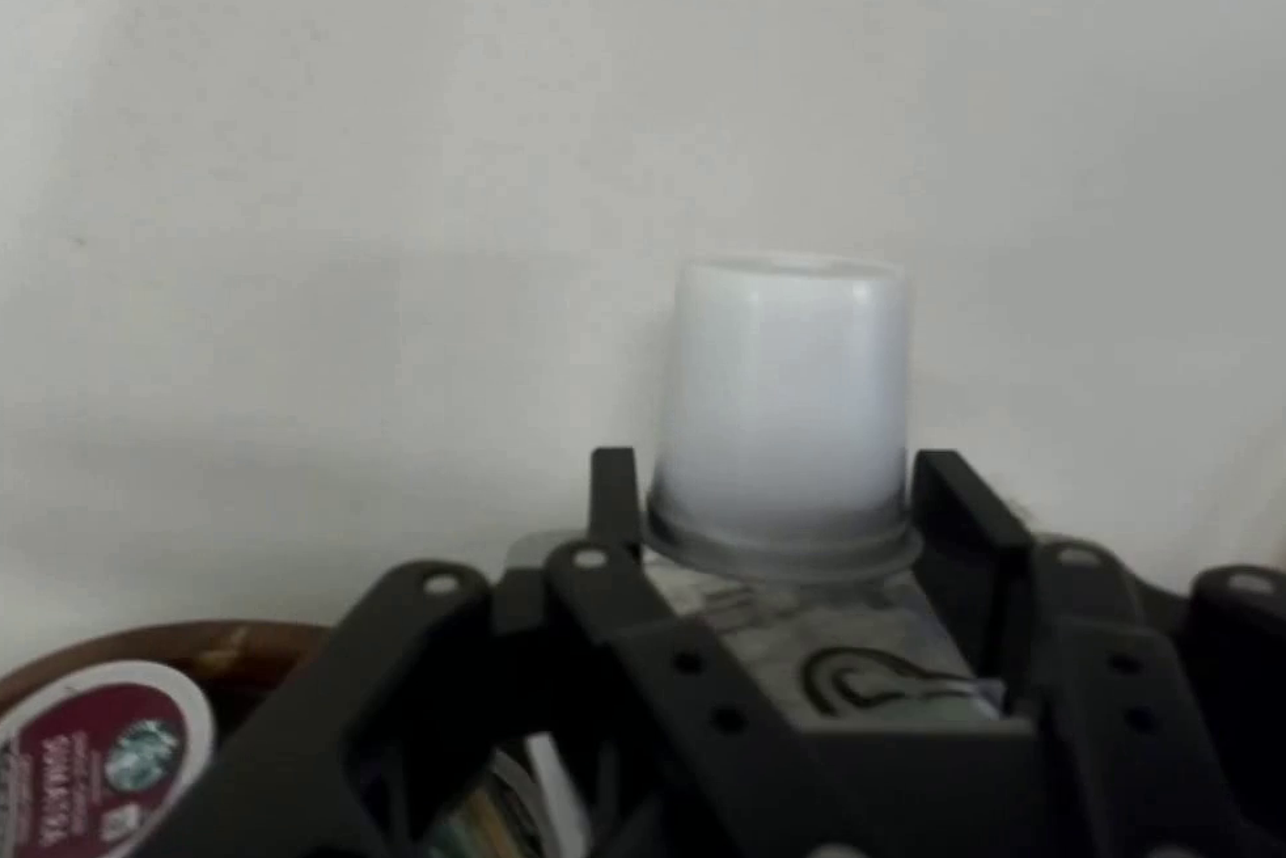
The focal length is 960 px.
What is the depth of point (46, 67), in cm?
18.4
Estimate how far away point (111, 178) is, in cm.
19.3
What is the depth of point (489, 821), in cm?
20.1
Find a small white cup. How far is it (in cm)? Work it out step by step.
Position in the image: (779, 469)
Endpoints: (663, 419), (905, 419)
Apparent span = 905 - 663 = 242 px
Physical span ≈ 3.9 cm
Depth = focal length * physical span / apparent span = 960 * 3.9 / 242 = 15.5 cm
